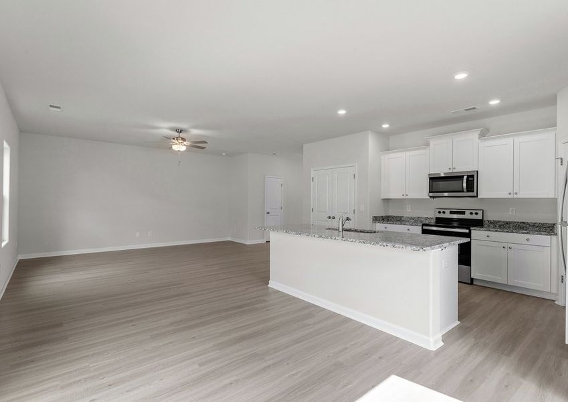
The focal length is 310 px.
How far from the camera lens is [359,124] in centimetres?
535

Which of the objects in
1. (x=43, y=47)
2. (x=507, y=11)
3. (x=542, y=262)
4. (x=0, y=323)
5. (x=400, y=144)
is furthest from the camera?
(x=400, y=144)

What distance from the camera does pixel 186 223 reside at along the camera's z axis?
8.58 m

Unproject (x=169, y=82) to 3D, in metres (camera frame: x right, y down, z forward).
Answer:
(-1.30, -1.35, 3.49)

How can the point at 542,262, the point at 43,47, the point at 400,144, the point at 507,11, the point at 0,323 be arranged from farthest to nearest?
1. the point at 400,144
2. the point at 542,262
3. the point at 0,323
4. the point at 43,47
5. the point at 507,11

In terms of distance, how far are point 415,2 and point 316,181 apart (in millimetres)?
4806

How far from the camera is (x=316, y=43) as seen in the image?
2.62m

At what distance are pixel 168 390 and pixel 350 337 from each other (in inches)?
64.5

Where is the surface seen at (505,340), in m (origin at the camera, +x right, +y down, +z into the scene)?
(2.05, 1.29, 2.85)

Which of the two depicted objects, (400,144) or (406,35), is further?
(400,144)

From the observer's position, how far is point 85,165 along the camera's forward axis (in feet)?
23.1

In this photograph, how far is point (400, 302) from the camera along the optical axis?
296 centimetres

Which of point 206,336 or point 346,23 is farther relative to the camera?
point 206,336

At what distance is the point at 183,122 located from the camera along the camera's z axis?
5.29m

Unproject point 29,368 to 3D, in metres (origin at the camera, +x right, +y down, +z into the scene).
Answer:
(-1.95, 1.28, 2.36)

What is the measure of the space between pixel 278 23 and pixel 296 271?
290 cm

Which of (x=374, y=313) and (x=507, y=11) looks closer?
(x=507, y=11)

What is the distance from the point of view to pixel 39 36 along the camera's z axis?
253 cm

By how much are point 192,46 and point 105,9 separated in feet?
2.28

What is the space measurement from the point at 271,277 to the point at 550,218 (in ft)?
13.3

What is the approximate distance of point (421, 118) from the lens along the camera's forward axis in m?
4.92

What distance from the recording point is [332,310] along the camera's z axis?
357 centimetres

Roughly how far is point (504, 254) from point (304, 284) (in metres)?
2.88
